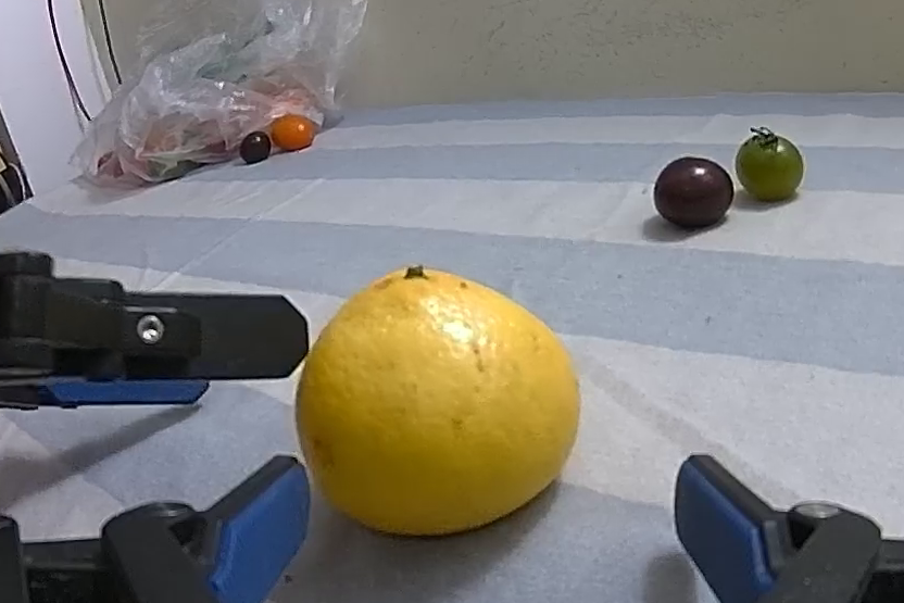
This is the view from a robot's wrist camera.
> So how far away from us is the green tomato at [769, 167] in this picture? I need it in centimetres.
It's 29.7 centimetres away.
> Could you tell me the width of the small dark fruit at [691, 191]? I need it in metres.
It measures about 0.029 metres.
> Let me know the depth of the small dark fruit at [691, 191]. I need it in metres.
0.294 metres or so.
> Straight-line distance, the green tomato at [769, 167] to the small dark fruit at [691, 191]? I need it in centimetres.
I get 3.4 centimetres.
